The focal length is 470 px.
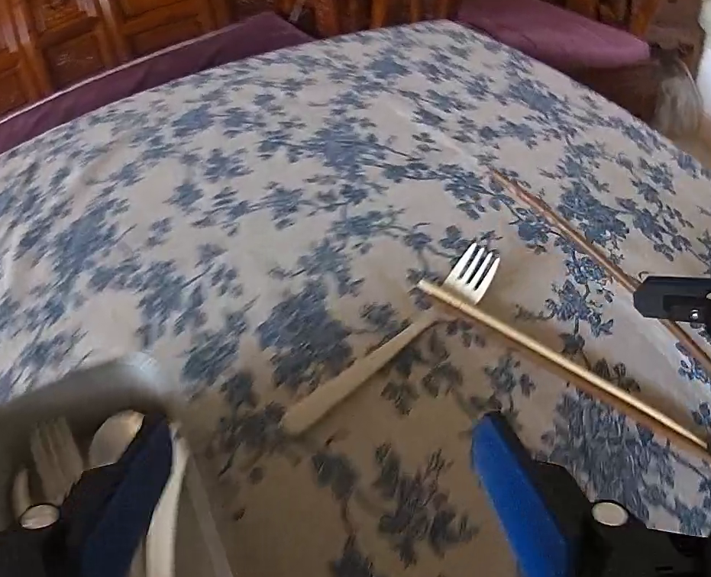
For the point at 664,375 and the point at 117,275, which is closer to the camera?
the point at 664,375

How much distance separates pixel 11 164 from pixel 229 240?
375 millimetres

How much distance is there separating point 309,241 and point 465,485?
185 mm

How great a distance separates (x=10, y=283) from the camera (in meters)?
0.303

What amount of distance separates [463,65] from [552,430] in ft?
1.507

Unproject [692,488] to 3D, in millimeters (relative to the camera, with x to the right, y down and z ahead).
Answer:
(176, 101, 180)

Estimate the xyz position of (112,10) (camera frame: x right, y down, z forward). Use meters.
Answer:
(-0.589, -0.700, 0.903)

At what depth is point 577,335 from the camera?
25.0cm

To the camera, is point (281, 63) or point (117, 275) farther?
point (281, 63)

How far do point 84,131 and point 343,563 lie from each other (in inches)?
20.95

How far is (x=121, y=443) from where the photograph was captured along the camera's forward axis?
0.196m

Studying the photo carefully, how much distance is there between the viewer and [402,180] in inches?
13.97

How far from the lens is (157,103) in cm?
49.8

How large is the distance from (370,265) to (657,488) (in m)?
0.214

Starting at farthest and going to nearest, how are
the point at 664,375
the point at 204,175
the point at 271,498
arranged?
1. the point at 204,175
2. the point at 664,375
3. the point at 271,498

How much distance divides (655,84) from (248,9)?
1.101m

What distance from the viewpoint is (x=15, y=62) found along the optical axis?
2.783 ft

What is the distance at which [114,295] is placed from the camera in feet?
0.941

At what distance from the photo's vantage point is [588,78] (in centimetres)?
86.8

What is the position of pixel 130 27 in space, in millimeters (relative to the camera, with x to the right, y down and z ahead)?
(-551, -661, 944)

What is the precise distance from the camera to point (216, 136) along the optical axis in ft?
1.384

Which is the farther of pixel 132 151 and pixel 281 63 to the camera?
pixel 281 63

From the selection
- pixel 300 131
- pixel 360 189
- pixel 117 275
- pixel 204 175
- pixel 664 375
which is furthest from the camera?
pixel 300 131
